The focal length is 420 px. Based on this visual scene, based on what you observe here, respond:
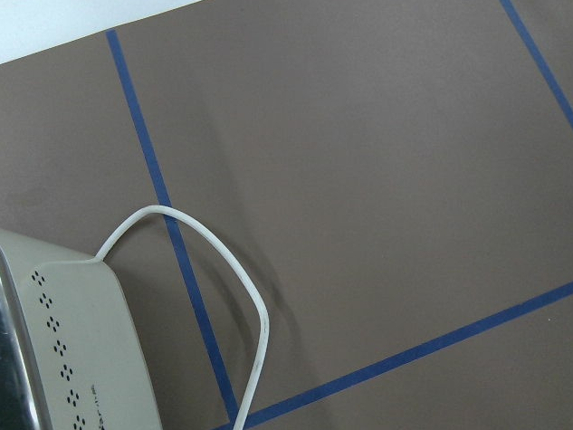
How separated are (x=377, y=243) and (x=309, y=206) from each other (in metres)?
0.07

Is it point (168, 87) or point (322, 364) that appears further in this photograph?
point (168, 87)

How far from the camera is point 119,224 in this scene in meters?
0.39

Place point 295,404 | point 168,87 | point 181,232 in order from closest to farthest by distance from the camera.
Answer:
1. point 295,404
2. point 181,232
3. point 168,87

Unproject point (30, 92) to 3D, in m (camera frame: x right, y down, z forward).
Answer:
(-0.252, -0.120, 0.413)

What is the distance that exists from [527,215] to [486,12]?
21.8 centimetres

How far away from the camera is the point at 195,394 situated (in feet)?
1.17

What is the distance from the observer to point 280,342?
36.6cm

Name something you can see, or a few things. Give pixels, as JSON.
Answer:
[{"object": "white cable", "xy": [250, 284]}]

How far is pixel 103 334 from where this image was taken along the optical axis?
0.28m

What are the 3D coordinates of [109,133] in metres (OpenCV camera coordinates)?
(-0.170, -0.078, 0.404)

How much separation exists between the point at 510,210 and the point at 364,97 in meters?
0.17

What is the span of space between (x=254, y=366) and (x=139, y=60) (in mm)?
314

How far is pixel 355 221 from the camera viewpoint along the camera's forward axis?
1.276 ft

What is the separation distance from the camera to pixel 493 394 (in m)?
0.36

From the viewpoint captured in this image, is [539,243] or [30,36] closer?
[539,243]

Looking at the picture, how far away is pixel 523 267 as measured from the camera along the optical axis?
38.1 centimetres

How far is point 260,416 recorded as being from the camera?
35.3 cm
